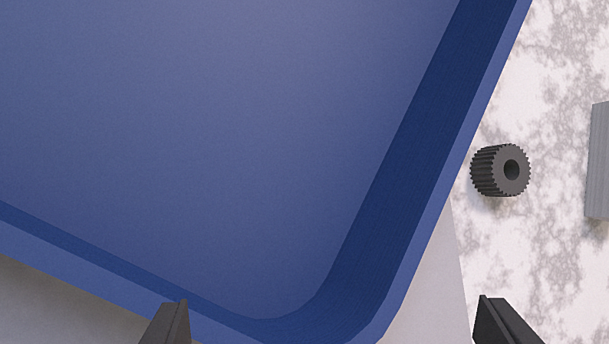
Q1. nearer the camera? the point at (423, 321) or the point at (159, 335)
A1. The point at (159, 335)

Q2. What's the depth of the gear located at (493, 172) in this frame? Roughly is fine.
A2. 25 cm

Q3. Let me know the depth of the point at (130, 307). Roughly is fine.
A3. 14 cm

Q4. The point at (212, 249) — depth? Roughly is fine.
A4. 20 cm

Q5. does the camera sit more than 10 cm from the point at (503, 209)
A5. Yes

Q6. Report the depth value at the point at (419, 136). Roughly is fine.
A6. 22 cm

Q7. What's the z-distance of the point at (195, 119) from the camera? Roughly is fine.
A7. 20 cm

